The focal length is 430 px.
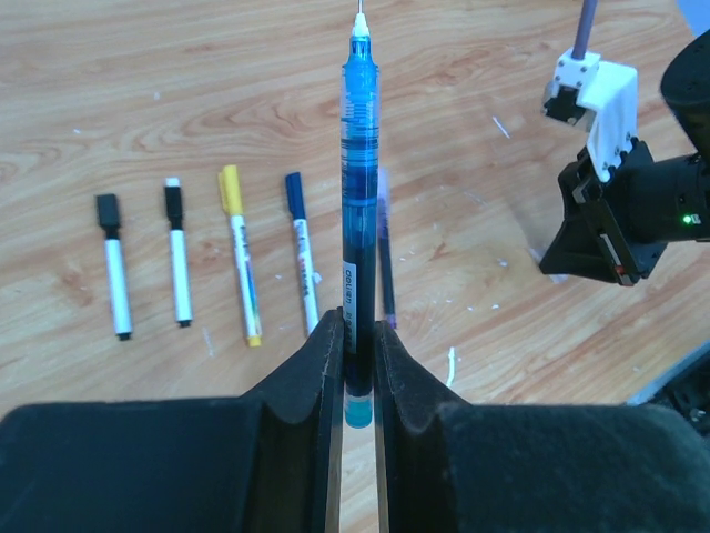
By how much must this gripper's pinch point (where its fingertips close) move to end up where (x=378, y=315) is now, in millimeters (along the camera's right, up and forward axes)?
(15, -18, 205)

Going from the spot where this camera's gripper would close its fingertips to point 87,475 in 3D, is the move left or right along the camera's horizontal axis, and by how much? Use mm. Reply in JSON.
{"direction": "left", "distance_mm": 19}

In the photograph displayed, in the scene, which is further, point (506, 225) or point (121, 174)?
point (506, 225)

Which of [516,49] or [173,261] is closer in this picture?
[173,261]

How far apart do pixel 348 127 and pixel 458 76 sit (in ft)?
1.26

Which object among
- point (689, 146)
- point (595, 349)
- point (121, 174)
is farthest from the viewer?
point (689, 146)

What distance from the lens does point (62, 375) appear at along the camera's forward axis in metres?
0.28

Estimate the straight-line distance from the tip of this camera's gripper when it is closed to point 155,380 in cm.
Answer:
21.3

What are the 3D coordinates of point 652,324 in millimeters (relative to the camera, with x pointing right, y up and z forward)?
(299, -56, 441)

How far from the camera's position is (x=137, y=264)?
1.017ft

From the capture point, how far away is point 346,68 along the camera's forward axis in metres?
0.10

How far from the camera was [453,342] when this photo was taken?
37.0 centimetres

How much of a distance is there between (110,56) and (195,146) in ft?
0.32

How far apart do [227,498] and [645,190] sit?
326mm

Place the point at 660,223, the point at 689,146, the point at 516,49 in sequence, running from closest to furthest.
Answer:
the point at 660,223
the point at 516,49
the point at 689,146

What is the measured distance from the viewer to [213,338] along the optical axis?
0.32 metres

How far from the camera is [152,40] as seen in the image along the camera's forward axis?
0.35 meters

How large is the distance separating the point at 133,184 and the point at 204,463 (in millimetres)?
338

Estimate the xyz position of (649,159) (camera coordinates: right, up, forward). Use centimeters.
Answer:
(21.0, 8.1, 31.3)

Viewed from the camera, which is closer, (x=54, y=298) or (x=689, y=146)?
(x=54, y=298)

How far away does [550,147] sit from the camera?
45.4 centimetres

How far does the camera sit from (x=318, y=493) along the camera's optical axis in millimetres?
76

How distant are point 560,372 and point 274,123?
33.8 centimetres

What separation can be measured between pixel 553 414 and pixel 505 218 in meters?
0.41

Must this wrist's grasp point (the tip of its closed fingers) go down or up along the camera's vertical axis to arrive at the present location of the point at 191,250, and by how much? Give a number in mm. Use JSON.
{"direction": "up", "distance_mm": 34}

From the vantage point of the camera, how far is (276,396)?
0.08 meters

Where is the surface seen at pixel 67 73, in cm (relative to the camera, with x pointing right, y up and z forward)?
(-22.5, 15.0, 32.6)
